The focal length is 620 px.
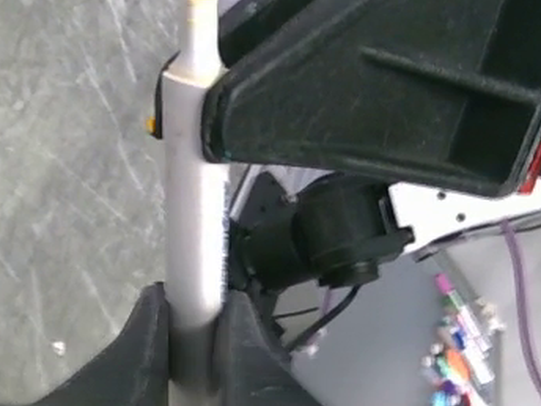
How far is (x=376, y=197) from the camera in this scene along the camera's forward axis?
47.8cm

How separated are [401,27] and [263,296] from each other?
1.465 feet

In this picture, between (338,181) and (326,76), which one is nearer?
(326,76)

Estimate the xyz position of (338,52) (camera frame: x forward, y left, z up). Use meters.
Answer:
(0.114, -0.012, 0.027)

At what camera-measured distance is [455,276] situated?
95.2 cm

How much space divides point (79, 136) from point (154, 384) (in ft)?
1.324

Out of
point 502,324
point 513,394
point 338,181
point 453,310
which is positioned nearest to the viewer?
point 338,181

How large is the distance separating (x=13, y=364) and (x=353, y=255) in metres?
0.250

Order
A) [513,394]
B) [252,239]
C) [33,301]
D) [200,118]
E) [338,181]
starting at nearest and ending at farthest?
[200,118] → [33,301] → [338,181] → [252,239] → [513,394]

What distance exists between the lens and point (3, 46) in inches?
17.04

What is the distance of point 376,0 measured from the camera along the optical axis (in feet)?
0.373

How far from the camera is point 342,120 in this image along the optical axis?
12.1cm

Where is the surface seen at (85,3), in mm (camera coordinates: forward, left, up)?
(514, 155, 167)

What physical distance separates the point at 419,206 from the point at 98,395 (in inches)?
16.25

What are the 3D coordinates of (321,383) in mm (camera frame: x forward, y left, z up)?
(592, -49, -174)

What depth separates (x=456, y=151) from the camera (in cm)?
14.7

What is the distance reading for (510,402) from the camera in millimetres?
1186

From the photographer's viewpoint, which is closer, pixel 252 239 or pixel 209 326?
pixel 209 326

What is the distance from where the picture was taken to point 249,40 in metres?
0.122

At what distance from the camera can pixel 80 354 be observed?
0.398 meters

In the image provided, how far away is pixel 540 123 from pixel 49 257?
34.0 cm

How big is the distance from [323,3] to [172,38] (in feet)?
1.652
